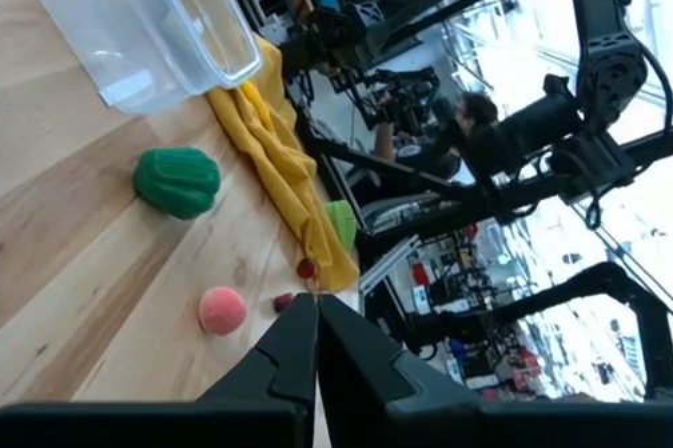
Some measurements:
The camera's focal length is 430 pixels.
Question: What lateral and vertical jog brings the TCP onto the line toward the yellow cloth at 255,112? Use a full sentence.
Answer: The in-plane displacement between the gripper axis and the yellow cloth amounts to 4.4 cm left and 2.5 cm up.

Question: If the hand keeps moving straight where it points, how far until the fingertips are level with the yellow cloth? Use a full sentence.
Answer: In the gripper's forward direction, the gap from the tips to the yellow cloth measures 42.2 cm.

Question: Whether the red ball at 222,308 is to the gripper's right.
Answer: no

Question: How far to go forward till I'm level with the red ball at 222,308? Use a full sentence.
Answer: Only counting the approach direction, the red ball at 222,308 is forward of the fingertip plane by 17.1 cm.

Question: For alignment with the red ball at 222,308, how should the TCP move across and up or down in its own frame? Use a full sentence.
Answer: The sideways and vertical offset from the gripper's axis to the red ball at 222,308 is 5.4 cm left and 9.2 cm down.

